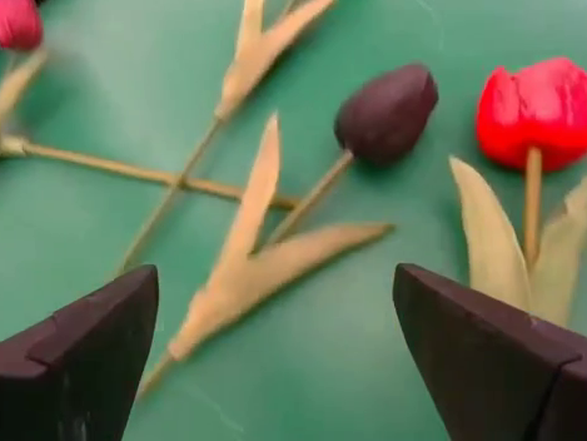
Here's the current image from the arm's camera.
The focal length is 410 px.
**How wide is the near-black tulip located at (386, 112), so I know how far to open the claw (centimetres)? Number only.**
4

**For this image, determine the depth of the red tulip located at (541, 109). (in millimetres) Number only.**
145

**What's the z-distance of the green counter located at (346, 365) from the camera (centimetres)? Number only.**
15

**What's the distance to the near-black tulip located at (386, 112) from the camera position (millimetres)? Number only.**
159

